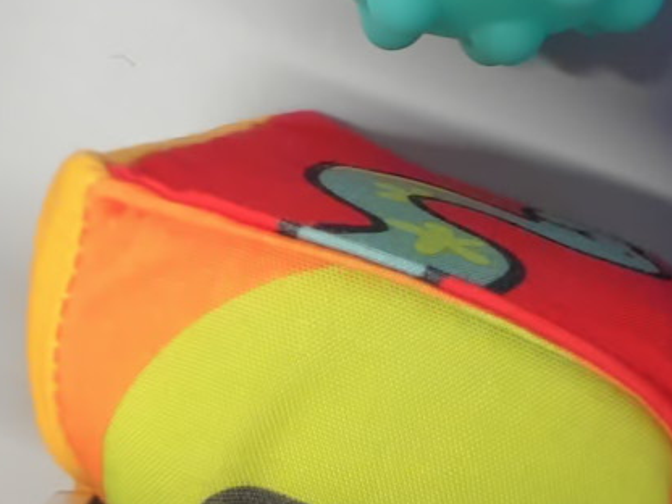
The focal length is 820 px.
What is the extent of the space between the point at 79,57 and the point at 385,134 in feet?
0.176

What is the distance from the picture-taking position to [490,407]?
85 mm

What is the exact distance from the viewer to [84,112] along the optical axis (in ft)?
0.489

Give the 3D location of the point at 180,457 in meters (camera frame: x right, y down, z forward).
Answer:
(-0.016, 0.022, 0.086)

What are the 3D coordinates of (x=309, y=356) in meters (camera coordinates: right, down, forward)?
(-0.003, 0.011, 0.085)

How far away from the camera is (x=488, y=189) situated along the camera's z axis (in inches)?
5.68

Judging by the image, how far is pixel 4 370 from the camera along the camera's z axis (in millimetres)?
162

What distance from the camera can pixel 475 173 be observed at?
0.472 feet

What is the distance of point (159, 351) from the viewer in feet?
0.288

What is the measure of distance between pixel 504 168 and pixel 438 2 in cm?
5.4

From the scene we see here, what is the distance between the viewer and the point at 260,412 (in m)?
0.085

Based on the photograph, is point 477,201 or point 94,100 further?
point 94,100

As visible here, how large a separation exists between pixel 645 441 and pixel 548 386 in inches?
0.54

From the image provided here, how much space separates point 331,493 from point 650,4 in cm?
6.7

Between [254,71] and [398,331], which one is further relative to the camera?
[254,71]

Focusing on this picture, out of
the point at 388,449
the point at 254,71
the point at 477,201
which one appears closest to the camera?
the point at 388,449

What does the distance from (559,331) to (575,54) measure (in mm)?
70

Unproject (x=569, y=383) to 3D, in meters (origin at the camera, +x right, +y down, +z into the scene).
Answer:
(0.025, 0.014, 0.085)

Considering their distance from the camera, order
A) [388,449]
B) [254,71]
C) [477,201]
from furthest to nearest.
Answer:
[254,71], [477,201], [388,449]

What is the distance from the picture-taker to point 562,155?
14.2 centimetres

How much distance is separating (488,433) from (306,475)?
0.065 feet

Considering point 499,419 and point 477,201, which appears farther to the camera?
point 477,201

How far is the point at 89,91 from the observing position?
148mm
